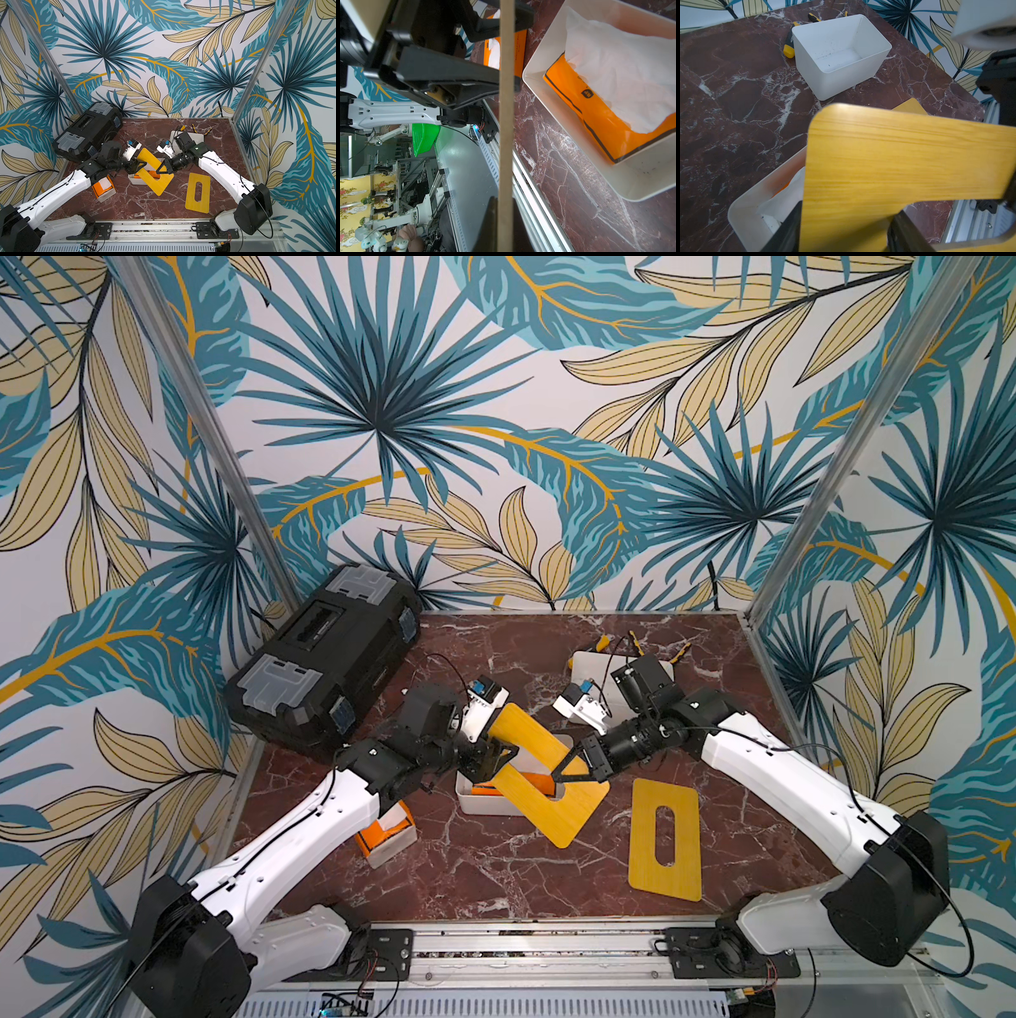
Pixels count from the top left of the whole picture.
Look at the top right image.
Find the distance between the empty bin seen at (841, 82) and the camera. Roughly 32.6 cm from the viewpoint.
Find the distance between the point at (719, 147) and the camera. Roughly 25.1 cm from the viewpoint.
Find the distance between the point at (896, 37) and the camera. Roughly 56.2 cm from the viewpoint.
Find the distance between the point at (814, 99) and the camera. Roughly 34.6 cm from the viewpoint.
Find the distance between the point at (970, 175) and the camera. Roughly 8.1 cm from the viewpoint.
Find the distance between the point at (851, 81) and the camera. Roughly 35.5 cm from the viewpoint.
